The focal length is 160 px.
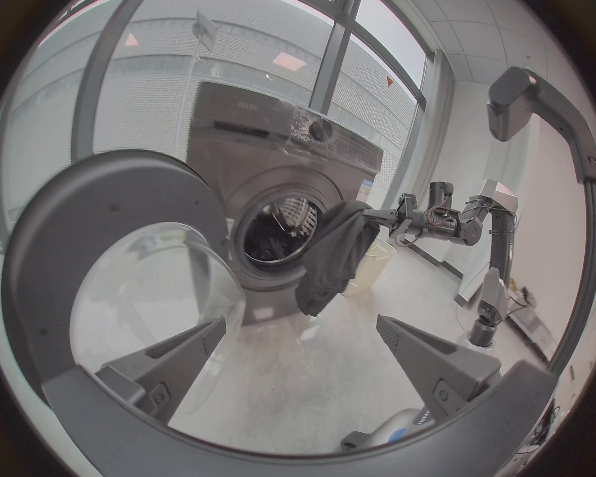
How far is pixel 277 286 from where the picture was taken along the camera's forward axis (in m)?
0.607

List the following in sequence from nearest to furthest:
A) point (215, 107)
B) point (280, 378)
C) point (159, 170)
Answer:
point (159, 170), point (215, 107), point (280, 378)

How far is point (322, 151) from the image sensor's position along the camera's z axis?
392 millimetres

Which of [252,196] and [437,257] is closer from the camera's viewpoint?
[252,196]

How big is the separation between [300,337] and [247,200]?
2.140 ft

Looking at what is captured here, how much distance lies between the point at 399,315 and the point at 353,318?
395mm

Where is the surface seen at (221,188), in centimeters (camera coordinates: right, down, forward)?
(-17.5, -11.2, 34.0)

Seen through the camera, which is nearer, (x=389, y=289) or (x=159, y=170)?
(x=159, y=170)

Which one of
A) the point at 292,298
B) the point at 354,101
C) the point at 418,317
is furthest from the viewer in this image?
the point at 354,101

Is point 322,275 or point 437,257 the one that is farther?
point 437,257

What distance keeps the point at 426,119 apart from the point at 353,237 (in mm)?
2279

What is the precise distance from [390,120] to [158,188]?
2106 mm

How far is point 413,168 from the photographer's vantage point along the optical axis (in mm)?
1591

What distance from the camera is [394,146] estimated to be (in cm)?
160.5

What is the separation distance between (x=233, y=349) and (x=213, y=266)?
1.739 feet

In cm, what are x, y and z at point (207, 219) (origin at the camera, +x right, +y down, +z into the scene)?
(-15.9, -3.3, 26.1)

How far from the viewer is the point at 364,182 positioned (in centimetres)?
52.6

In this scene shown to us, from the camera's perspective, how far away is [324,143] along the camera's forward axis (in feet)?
1.243

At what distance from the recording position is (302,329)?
72.8cm

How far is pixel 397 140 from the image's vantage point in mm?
1583

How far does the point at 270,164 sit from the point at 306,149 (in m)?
0.098

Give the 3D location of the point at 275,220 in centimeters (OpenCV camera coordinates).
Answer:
(-10.8, -8.8, 79.4)

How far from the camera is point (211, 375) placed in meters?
0.429
